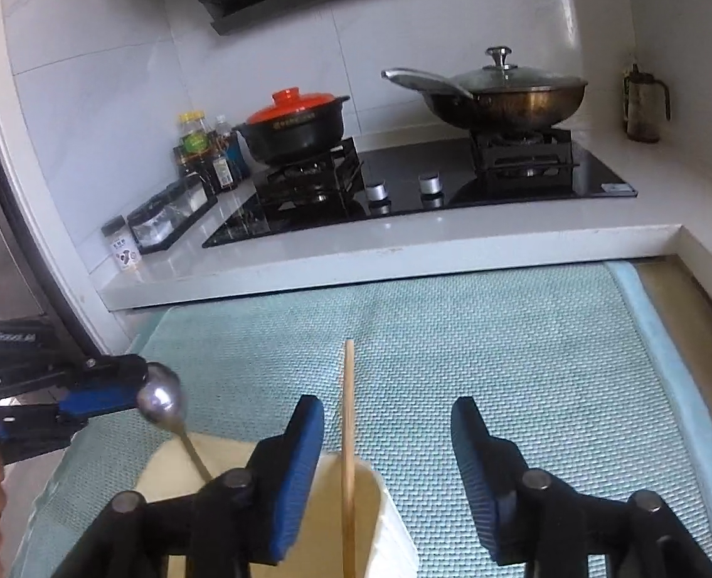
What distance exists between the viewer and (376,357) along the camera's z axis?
425 millimetres

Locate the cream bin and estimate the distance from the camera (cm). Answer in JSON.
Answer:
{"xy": [391, 558], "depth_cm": 16.1}

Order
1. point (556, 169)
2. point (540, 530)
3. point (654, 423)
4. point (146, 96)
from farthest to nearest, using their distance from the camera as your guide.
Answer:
point (146, 96)
point (556, 169)
point (654, 423)
point (540, 530)

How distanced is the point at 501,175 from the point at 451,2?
525 millimetres

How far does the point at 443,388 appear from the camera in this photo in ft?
1.200

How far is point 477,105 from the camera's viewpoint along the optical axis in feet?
1.769

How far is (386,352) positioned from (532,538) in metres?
0.368

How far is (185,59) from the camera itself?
0.918 meters

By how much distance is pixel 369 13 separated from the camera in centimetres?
79.3

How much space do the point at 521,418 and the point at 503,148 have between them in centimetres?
49.6

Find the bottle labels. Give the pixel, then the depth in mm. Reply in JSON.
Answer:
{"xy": [196, 143], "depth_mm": 925}

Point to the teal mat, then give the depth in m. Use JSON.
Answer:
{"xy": [486, 345], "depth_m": 0.396}

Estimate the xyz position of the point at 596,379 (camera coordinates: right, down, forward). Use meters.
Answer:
(0.233, 0.088, 0.316)

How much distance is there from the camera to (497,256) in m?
0.476

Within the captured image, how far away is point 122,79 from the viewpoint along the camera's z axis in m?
0.724

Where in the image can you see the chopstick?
[349,486]

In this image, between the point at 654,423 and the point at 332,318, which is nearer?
the point at 654,423

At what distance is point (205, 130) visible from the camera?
0.962 metres

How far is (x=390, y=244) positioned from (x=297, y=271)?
141 millimetres

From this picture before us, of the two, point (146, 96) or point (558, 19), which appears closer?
point (558, 19)

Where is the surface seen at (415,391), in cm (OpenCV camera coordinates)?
(5.9, 10.2, 37.3)
